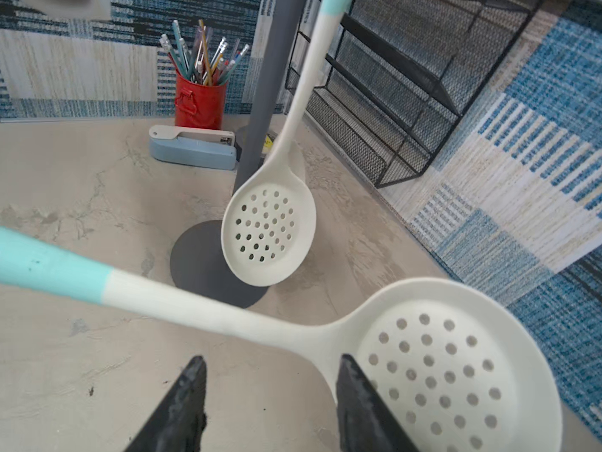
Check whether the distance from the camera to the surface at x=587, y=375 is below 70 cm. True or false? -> true
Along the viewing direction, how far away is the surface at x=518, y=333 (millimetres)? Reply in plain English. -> Along the camera's viewing axis, the surface at x=518, y=333 is 141 mm out.
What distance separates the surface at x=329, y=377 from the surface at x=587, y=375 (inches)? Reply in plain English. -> The vector from the surface at x=329, y=377 to the surface at x=587, y=375 has a length of 19.4 in.
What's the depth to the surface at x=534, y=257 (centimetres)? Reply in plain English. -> The distance from the camera to the surface at x=534, y=257 is 46.6 cm.
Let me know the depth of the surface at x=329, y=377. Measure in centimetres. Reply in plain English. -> Looking through the camera, the surface at x=329, y=377 is about 15.3 cm away.
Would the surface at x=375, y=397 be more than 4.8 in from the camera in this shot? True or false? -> false
